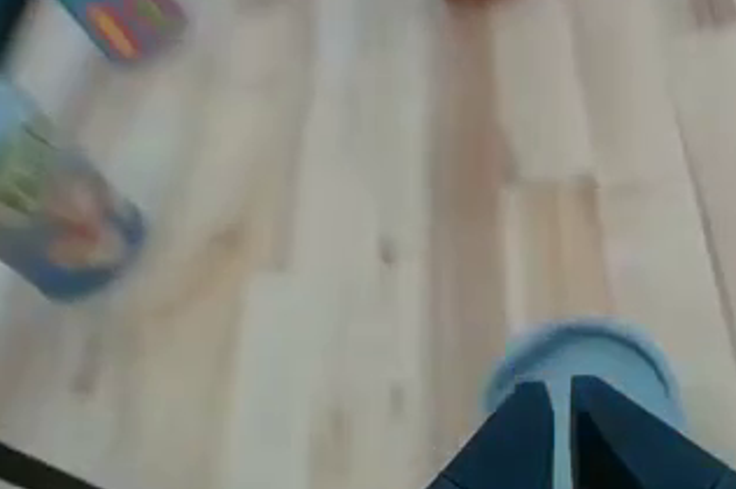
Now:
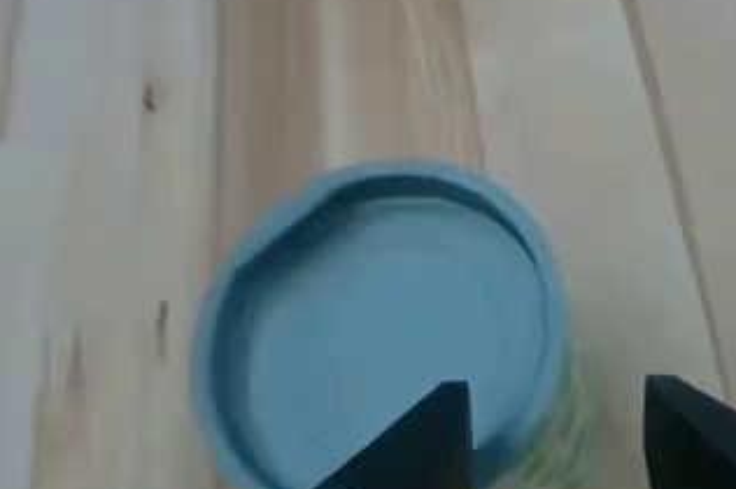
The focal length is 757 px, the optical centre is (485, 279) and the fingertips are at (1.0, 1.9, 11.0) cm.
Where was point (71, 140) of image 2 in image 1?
[331, 277]
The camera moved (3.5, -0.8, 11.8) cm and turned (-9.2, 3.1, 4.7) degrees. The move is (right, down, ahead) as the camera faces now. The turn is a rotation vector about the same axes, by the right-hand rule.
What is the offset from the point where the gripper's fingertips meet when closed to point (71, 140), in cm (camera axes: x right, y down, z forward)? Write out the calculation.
In image 1: (331, 277)
Lens distortion: small
Without the rotation = (331, 277) rotated by (9.2, -3.1, -4.7) degrees = (281, 168)
Shift in x = 281 − 71 = 210 px
Pixels from centre = 281 − 485 = -204 px
Depth = (focal length × move right − pixels from centre × move ahead) / shift = (757 × 3.5 − (-204) × 11.8) / 210 = (2649.5 − (-2407.2)) / 210 = 5056.7 / 210 = 24.1 cm
Right of the camera = (x − centre x) × depth / focal length = (71 − 485) × 24.1 / 757 = -13.2 cm
Down from the camera = (y − centre y) × depth / focal length = (140 − 279) × 24.1 / 757 = -4.4 cm
Offset = (right, down, depth) − fingertips = (-13.2, -4.4, 24.1) − (1.0, 1.9, 11.0) = (-14.2, -6.3, 13.1) cm
Is that point where the fingertips would close? no
